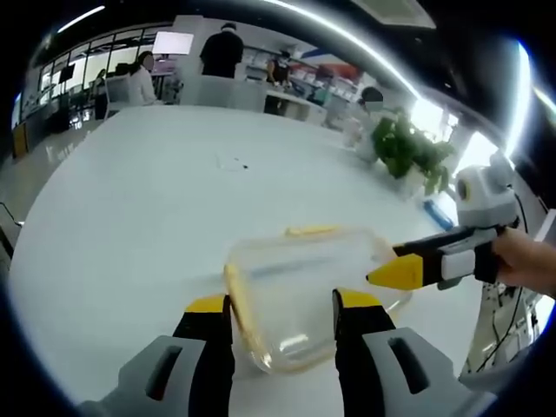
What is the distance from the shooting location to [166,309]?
0.427 feet

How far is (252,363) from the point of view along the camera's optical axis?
120mm

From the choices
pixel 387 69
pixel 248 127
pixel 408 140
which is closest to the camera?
pixel 408 140

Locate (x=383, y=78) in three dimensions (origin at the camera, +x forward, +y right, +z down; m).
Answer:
(3.593, 2.768, -3.599)

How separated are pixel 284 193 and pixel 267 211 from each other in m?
0.068

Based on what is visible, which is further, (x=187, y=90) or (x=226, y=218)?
(x=187, y=90)

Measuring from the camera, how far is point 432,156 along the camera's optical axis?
46.1cm

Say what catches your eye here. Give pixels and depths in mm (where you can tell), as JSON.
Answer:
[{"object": "clear plastic food container", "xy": [295, 278]}, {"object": "potted plant", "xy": [408, 148], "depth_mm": 483}, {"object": "white table", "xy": [130, 217], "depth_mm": 187}]

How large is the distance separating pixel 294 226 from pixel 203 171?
194 millimetres

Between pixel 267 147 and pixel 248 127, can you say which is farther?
pixel 248 127

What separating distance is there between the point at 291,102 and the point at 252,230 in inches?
129.63

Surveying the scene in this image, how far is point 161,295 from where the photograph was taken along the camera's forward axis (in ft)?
0.453

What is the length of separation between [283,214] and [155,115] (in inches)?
24.61

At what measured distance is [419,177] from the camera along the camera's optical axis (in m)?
0.501

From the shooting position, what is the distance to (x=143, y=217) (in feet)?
0.644

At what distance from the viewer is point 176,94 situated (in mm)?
2555

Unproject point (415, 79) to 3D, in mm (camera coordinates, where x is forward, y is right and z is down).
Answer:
(2838, 3318, -3242)

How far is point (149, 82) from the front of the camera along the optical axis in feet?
3.560
